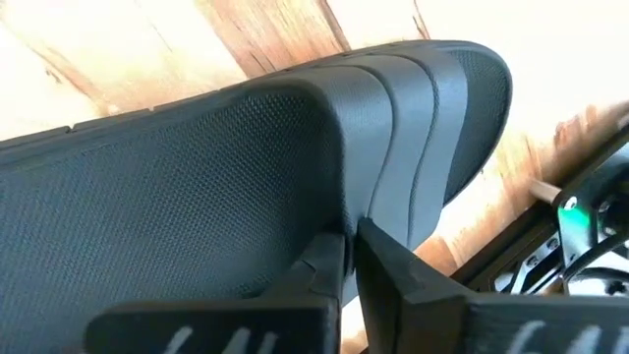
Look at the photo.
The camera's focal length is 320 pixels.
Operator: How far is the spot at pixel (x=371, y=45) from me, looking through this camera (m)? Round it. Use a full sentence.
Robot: The spot at pixel (x=371, y=45) sits 0.15 m from the camera.
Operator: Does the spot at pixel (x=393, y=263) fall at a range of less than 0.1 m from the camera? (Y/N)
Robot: Y.
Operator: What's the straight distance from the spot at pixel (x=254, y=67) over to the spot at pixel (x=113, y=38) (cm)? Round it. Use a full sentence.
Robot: The actual distance between the spot at pixel (x=254, y=67) and the spot at pixel (x=113, y=38) is close to 5 cm.
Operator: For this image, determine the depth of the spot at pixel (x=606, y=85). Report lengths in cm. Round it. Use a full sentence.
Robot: Looking through the camera, the spot at pixel (x=606, y=85) is about 23 cm away.
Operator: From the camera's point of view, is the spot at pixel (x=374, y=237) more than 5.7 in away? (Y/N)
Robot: N.
